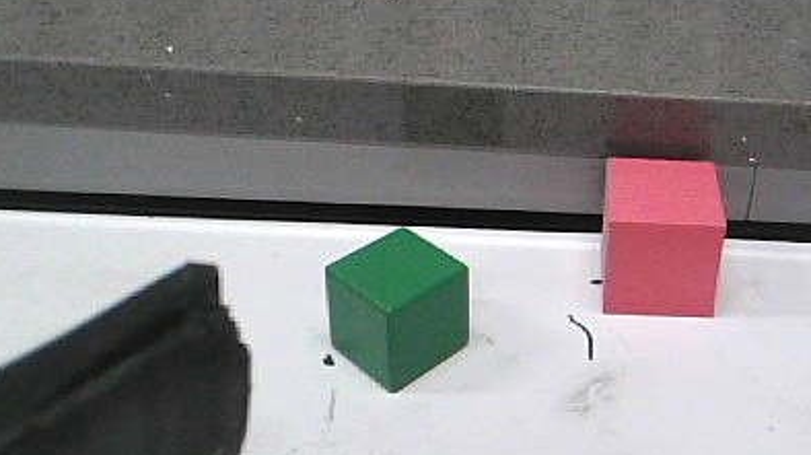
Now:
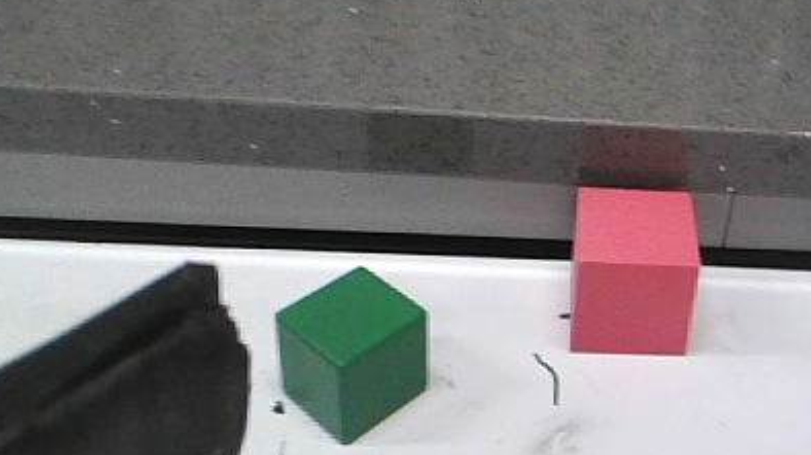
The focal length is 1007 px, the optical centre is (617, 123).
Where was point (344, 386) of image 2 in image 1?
[392, 334]
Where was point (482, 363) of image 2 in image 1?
[518, 323]
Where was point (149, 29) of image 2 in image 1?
[197, 13]
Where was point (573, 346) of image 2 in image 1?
[605, 309]
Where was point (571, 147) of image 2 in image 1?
[600, 118]
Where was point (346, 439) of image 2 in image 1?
[393, 388]
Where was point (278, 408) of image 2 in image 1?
[328, 361]
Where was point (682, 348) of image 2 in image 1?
[710, 310]
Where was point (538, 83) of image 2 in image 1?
[568, 60]
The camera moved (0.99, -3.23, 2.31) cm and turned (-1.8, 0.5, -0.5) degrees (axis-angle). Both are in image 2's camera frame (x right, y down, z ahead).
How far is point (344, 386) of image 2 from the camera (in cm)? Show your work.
In image 1: (392, 334)
Lens distortion: small
With the camera's turn undone = (392, 334) rotated by (1.8, -0.5, 0.5) degrees = (382, 300)
Disparity in y = 300 − 386 = -86 px
Pixels from centre = 300 − 123 = 177 px
Depth = (focal length × move down − pixels from centre × move ahead) / disparity = (1007 × (-3.23) − 177 × 2.31) / (-86) = (-3252.61 − 408.87) / (-86) = -3661.48 / (-86) = 42.6 cm
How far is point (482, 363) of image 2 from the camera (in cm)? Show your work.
In image 1: (518, 323)
Lens distortion: small
With the camera's turn undone = (518, 323) rotated by (1.8, -0.5, 0.5) degrees = (508, 290)
Disparity in y = 290 − 363 = -73 px
Pixels from centre = 290 − 123 = 167 px
Depth = (focal length × move down − pixels from centre × move ahead) / disparity = (1007 × (-3.23) − 167 × 2.31) / (-73) = (-3252.61 − 385.77) / (-73) = -3638.38 / (-73) = 49.8 cm
